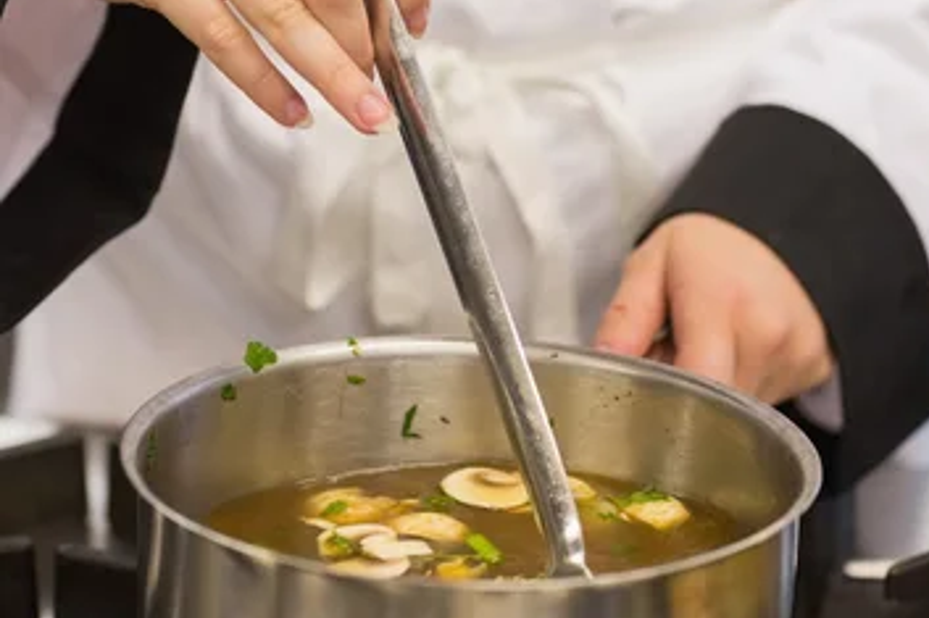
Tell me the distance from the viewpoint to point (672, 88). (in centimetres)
142.4cm

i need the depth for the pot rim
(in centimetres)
107.1cm

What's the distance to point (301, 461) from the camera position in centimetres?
106.8cm

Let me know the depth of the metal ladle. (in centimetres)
100.5cm

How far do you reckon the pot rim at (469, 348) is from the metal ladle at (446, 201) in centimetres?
8.6cm

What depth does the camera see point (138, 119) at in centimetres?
129.8cm

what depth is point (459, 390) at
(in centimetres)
107.9cm

